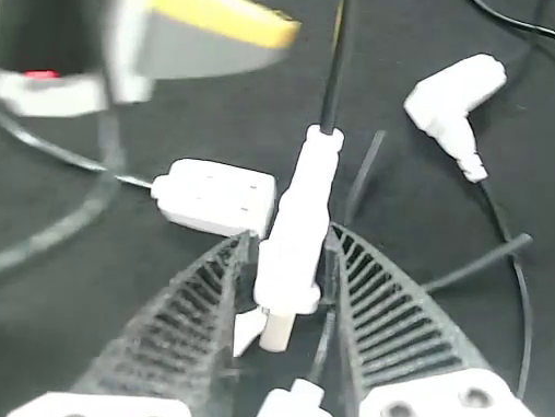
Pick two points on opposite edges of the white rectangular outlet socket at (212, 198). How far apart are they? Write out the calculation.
Actual span ≈ 3.3 cm
Edge pixels: (206, 231), (219, 163)
Span in pixels = sqrt((219 - 206)^2 + (231 - 163)^2) = 69 px
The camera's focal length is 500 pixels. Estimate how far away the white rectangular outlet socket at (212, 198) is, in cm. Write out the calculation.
Distance = focal length * actual span / span in pixels = 500 * 3.3 / 69 = 23.9 cm
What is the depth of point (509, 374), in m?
0.233
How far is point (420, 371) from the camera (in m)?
0.085
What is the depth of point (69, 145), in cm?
26.0
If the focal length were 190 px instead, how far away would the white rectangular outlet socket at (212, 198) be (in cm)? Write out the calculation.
Distance = focal length * actual span / span in pixels = 190 * 3.3 / 69 = 9.1 cm
